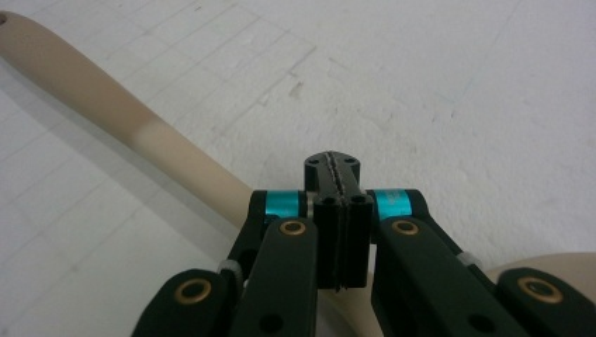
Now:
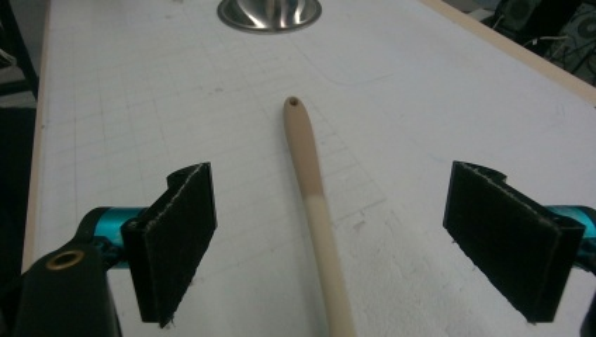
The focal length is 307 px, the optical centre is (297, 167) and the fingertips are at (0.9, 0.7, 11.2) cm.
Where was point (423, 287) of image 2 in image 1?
[411, 130]
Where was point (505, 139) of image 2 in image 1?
out of view
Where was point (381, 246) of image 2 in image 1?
[337, 103]
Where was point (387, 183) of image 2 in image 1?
[308, 29]
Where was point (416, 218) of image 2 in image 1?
[364, 56]
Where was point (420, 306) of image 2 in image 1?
[419, 154]
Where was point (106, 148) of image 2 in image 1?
out of view
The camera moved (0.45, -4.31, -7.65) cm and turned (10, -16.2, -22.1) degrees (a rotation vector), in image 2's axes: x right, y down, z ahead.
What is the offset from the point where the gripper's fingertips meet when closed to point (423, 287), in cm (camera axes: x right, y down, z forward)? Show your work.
In image 1: (411, 130)
Lens distortion: small
Without the rotation = (411, 130) rotated by (-10, 16.2, 22.1) degrees = (520, 254)
Disparity in x = 520 - 423 = 97 px
Pixels from centre = 520 - 297 = 223 px
Depth = (focal length * move right - pixels from centre * move ahead) / disparity = (307 * 0.45 - 223 * (-7.65)) / 97 = (138.15 - (-1705.95)) / 97 = 1844.1 / 97 = 19.0 cm
Right of the camera = (x - centre x) * depth / focal length = (423 - 297) * 19.0 / 307 = 7.8 cm
Down from the camera = (y - centre y) * depth / focal length = (287 - 167) * 19.0 / 307 = 7.4 cm
Offset = (right, down, depth) - fingertips = (7.8, 7.4, 19.0) - (0.9, 0.7, 11.2) = (6.9, 6.7, 7.8) cm
Between the fingers? no
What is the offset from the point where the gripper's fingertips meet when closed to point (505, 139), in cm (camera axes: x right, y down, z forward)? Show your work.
In image 1: out of view, so can't triangulate
Depth by eye: about 27.6 cm
Right of the camera: about 18.9 cm
Down from the camera: about -2.6 cm
Offset = (right, down, depth) - fingertips = (18.9, -2.6, 27.6) - (0.9, 0.7, 11.2) = (18.0, -3.3, 16.4) cm
Between the fingers? no
